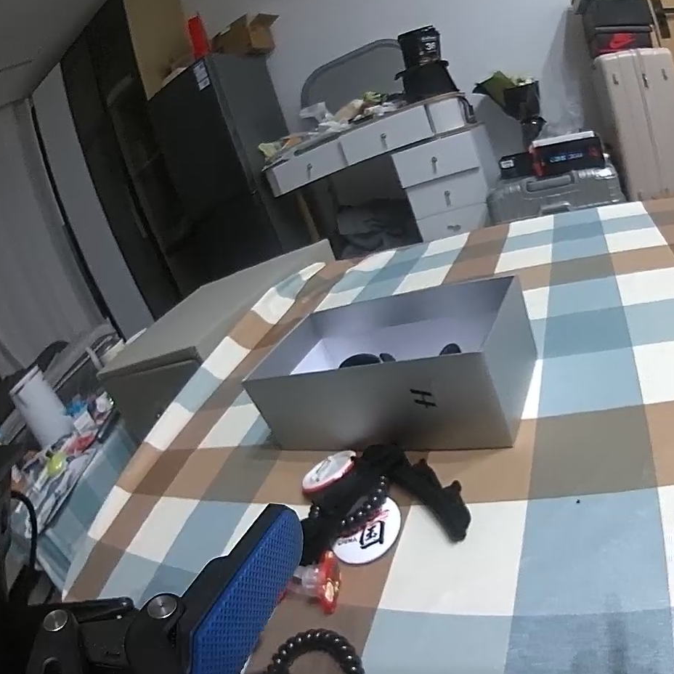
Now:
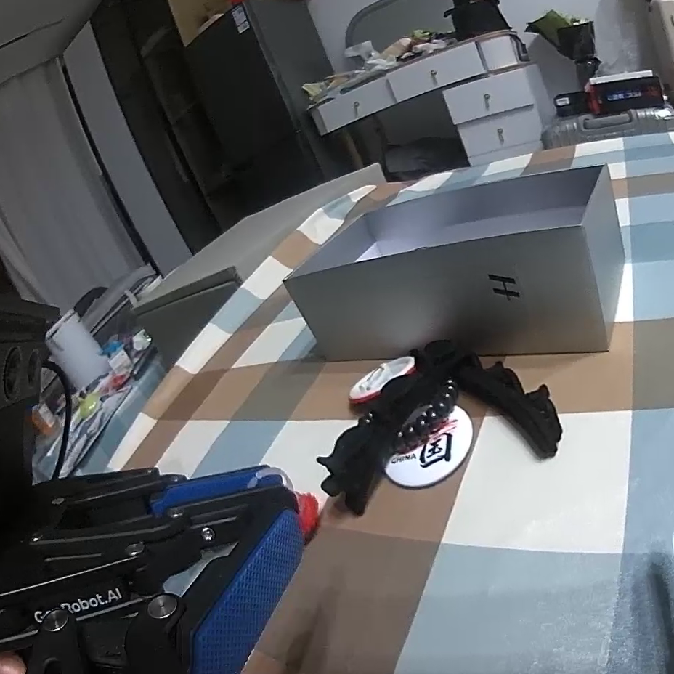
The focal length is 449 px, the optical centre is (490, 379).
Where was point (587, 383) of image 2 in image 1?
[493, 478]
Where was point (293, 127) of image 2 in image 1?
[249, 187]
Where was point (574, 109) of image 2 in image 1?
[518, 171]
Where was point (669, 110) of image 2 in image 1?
[609, 169]
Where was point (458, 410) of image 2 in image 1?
[389, 502]
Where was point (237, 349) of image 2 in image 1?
[201, 430]
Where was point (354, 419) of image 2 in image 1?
[306, 507]
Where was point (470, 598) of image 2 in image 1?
[400, 650]
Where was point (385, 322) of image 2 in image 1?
[328, 420]
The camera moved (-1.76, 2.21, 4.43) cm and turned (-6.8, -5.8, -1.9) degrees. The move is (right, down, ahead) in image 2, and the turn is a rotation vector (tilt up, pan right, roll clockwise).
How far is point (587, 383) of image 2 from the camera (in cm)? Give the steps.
Match in image 1: (493, 478)
Lens distortion: small
Corrected for the turn = (493, 478) rotated by (6.8, 5.8, 1.9) degrees = (536, 424)
Disparity in x = 536 - 587 = -51 px
Pixels from centre = 536 - 490 = 46 px
Depth = (focal length * move right - pixels from centre * move ahead) / disparity = (449 * (-1.76) - 46 * 4.43) / (-51) = (-790.24 - 203.78) / (-51) = -994.02 / (-51) = 19.5 cm
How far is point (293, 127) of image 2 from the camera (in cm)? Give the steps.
Match in image 1: (249, 187)
Lens distortion: too large to triangulate
Estimated depth: about 165.3 cm
